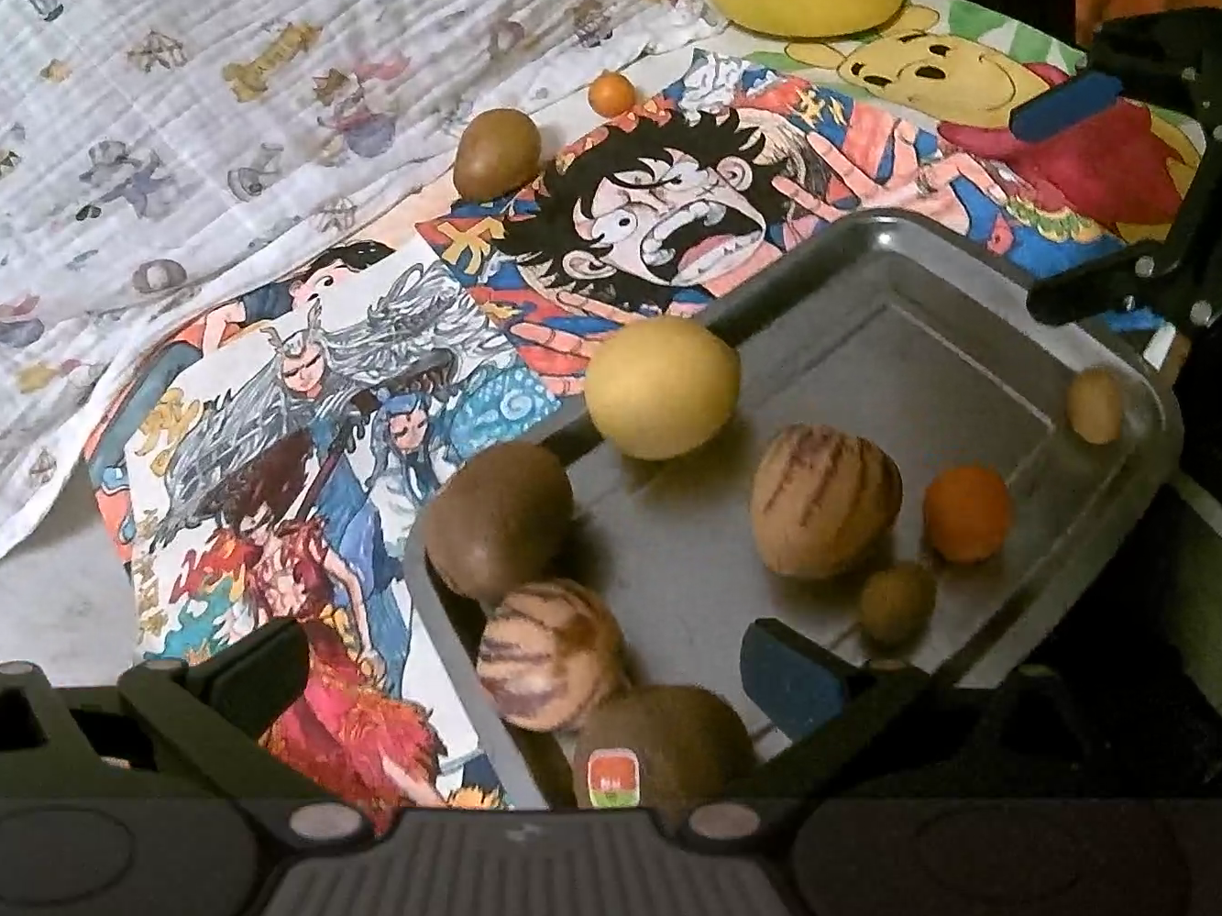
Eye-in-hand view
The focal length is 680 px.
<question>In standard image pixel coordinates, would the check x(the small orange fruit @ (966, 512)) < x(the kiwi @ (497, 152)) pass?
Options: no | yes</question>
<answer>no</answer>
<question>To stack the small orange fruit @ (966, 512) on top of the sticker @ (614, 778), which way across the picture must the small orange fruit @ (966, 512) be moved, left or right?
Options: right | left</question>
<answer>left</answer>
<question>In a horizontally flipped copy of this image, which side of the kiwi @ (497, 152) would the larger striped fruit @ (827, 500) be on, right or left?
Options: left | right</question>
<answer>left</answer>
<question>Using a heat-style depth colormap where near is light and far is dark, would the yellow round fruit @ (662, 388) or the tiny orange fruit @ (611, 94) be the darker patch? Answer the tiny orange fruit @ (611, 94) or the yellow round fruit @ (662, 388).
Options: the yellow round fruit | the tiny orange fruit</question>
<answer>the tiny orange fruit</answer>
<question>Measuring sideways from the metal tray @ (923, 337), which edge of the frame, right or left, could a ruler reach in the shortest distance?
Options: right | left</question>
<answer>right</answer>
